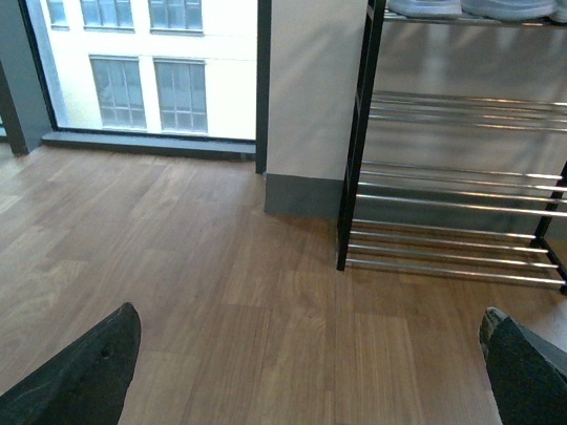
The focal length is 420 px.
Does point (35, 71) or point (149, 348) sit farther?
point (35, 71)

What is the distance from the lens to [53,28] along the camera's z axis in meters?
1.480

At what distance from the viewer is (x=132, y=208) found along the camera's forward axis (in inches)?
46.40

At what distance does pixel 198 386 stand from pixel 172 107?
44.35 inches

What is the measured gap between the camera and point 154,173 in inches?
54.69

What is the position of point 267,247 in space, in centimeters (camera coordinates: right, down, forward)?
(-4.0, 8.5, 102.3)

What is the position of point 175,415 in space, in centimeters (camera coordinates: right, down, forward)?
(-16.6, 31.2, 62.3)

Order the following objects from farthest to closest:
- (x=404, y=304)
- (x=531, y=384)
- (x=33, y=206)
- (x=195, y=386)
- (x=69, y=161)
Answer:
(x=69, y=161), (x=33, y=206), (x=404, y=304), (x=195, y=386), (x=531, y=384)

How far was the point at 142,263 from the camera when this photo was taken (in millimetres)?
950

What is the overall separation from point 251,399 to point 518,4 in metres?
0.768

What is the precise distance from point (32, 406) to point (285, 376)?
26.71 inches

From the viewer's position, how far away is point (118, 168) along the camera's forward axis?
1417 mm

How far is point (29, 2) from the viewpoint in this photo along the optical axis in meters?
1.378

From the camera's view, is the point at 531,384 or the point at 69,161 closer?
the point at 531,384

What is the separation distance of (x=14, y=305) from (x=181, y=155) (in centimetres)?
80.4

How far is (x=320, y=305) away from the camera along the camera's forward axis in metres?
0.846

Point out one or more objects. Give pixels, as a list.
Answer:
- shoe rack (468, 104)
- tall window (143, 57)

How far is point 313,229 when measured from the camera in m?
1.105
